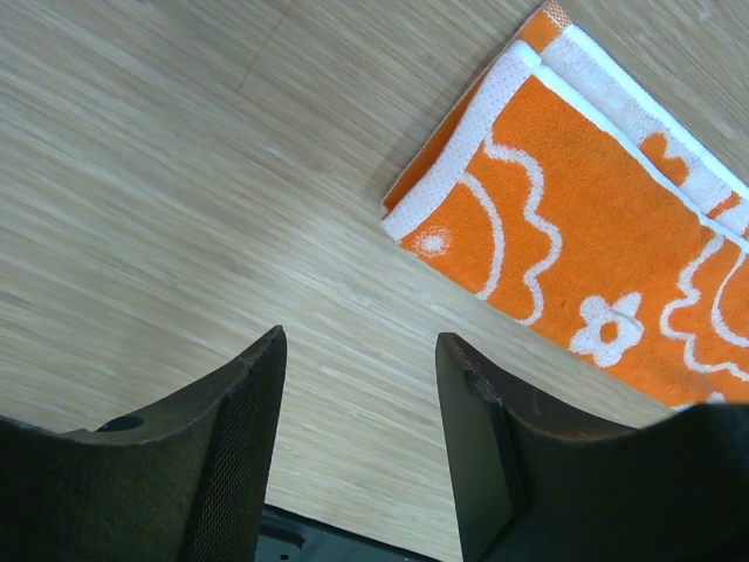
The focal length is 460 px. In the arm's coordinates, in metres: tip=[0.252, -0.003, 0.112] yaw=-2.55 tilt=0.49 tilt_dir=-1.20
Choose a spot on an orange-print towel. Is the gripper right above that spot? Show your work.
Orange-print towel: pixel (557, 196)
Going straight down, the gripper lands at: (344, 242)
Gap right in the picture: about 0.113 m
Gap up in the picture: about 0.023 m
Picture right, in the arm's axes = (cos(yaw), sin(yaw)) = (cos(-2.55), sin(-2.55)) = (-0.830, -0.558)
Picture up, in the arm's axes = (-sin(yaw), cos(yaw)) = (0.558, -0.830)
Move = gap right * picture right + gap up * picture up = 0.113 * (-0.830, -0.558) + 0.023 * (0.558, -0.830) = (-0.081, -0.082) m
Goal = tip + move = (0.252, -0.003) + (-0.081, -0.082) = (0.171, -0.085) m
Length of the move = sqrt((-0.081)^2 + (-0.082)^2) = 0.115 m
Lined up (within 0.02 m)? 0.115 >= 0.02, so no
